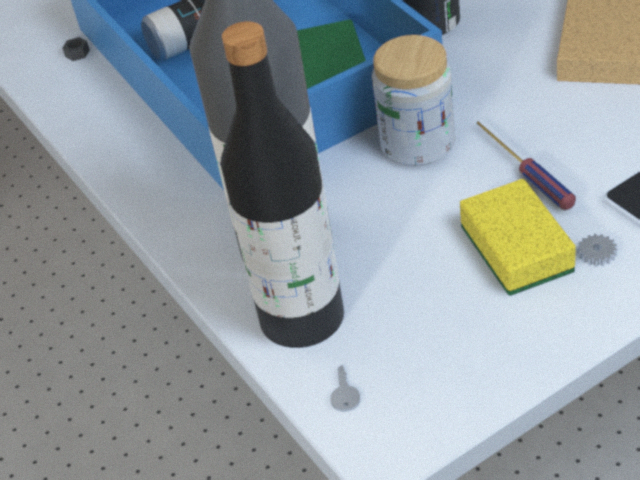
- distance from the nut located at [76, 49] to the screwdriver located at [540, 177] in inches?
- approximately 22.5 inches
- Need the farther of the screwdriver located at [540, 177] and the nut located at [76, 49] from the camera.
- the nut
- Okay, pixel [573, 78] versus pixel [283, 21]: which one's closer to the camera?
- pixel [283, 21]
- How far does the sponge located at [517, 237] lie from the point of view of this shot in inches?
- approximately 42.3 inches
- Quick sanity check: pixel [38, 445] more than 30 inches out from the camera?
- yes
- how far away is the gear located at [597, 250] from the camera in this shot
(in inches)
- approximately 42.7 inches
